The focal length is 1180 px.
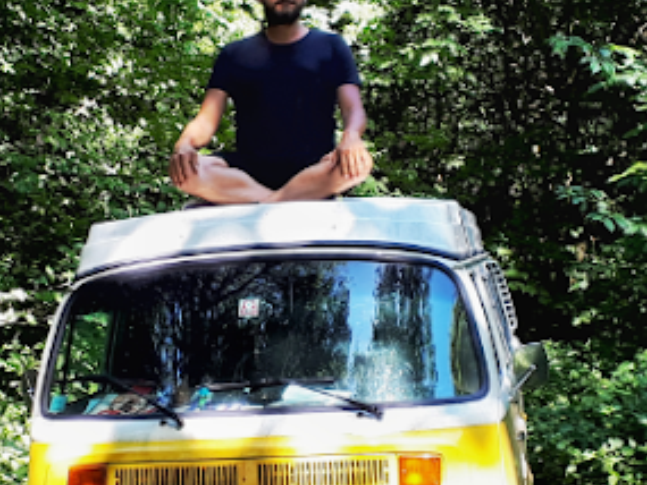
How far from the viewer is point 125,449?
3458mm

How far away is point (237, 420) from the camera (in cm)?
351

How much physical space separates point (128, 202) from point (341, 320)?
179 inches

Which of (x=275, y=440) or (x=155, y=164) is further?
(x=155, y=164)

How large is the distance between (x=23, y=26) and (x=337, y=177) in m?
4.45

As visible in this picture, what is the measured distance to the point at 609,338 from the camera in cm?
807

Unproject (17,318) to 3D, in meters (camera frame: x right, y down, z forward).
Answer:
(-2.13, 0.53, 8.08)

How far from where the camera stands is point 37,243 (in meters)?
8.10

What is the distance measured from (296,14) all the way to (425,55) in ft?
12.8

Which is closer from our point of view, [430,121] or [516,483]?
[516,483]

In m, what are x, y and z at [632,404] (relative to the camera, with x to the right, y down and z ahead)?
(1.90, 1.00, 7.33)

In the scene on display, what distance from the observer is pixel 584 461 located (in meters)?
7.03

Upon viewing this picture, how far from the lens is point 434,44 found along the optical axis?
870 cm

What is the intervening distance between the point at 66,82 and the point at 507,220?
3.37 m

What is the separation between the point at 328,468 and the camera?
11.1 feet

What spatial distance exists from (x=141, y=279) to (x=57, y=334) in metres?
0.36

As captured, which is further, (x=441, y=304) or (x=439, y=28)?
(x=439, y=28)

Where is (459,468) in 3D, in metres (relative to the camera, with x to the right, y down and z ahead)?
(0.40, 0.66, 3.42)

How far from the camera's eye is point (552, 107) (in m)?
8.79

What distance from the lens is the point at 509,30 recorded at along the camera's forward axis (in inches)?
342

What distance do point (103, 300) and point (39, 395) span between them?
39 centimetres
